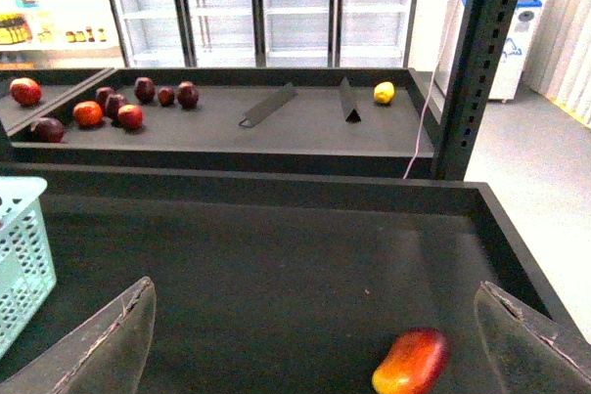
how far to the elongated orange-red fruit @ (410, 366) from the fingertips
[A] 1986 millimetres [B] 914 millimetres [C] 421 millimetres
C
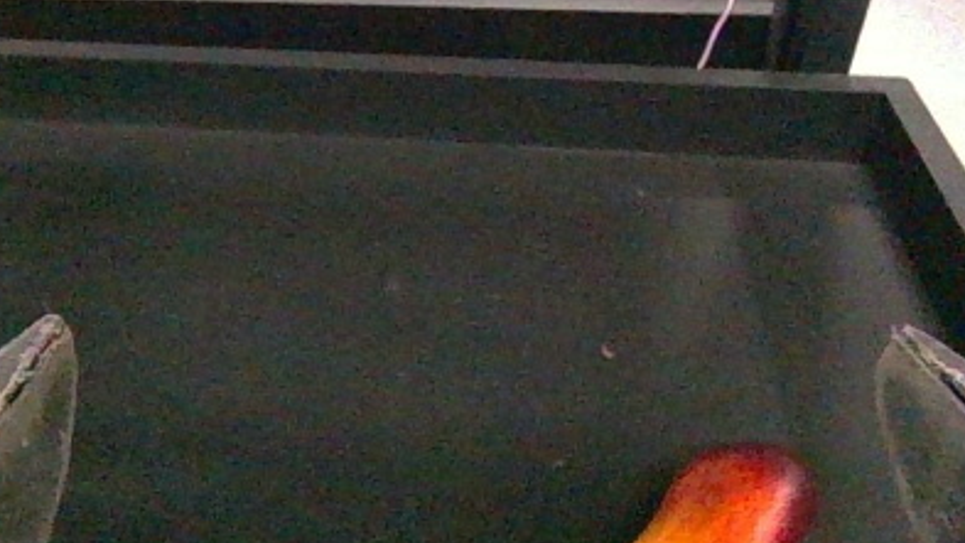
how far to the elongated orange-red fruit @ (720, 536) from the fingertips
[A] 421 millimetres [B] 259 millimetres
A
